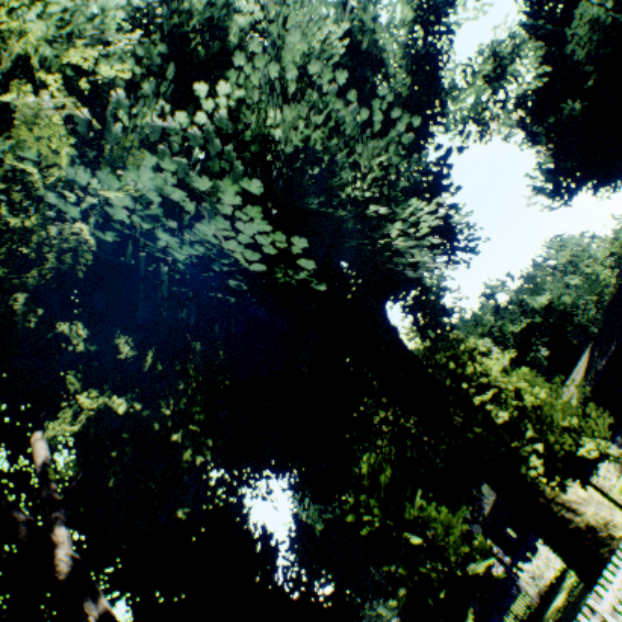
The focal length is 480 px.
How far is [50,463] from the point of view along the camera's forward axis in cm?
944

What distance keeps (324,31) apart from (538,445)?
18065 mm

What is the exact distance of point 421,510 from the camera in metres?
46.0

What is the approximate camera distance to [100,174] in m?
8.74

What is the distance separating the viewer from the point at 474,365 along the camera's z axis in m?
16.1

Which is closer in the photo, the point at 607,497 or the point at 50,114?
the point at 50,114

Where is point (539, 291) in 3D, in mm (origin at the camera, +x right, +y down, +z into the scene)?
(30128, -3197, 66274)

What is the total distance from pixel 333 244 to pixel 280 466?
38.2 feet

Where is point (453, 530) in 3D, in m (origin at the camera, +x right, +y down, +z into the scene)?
(11.54, 17.55, 43.56)

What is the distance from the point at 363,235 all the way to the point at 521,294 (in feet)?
178

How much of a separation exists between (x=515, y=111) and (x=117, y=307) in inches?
1869

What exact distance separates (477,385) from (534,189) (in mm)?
32339

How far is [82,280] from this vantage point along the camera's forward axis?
1201 cm

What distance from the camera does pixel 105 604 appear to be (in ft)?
23.9

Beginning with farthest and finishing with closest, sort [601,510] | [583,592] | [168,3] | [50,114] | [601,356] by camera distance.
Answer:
[601,356], [583,592], [168,3], [601,510], [50,114]

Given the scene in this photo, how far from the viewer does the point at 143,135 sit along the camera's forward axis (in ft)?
49.9

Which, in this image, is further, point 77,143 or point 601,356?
point 601,356

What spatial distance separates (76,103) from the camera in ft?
32.0

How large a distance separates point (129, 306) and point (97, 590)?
7605 millimetres

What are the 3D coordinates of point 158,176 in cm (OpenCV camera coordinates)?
(-335, -298, 1010)

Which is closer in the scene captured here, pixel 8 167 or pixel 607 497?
pixel 8 167

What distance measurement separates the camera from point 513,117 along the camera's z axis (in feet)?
161

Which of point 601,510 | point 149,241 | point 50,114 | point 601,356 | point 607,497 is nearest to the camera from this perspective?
point 50,114
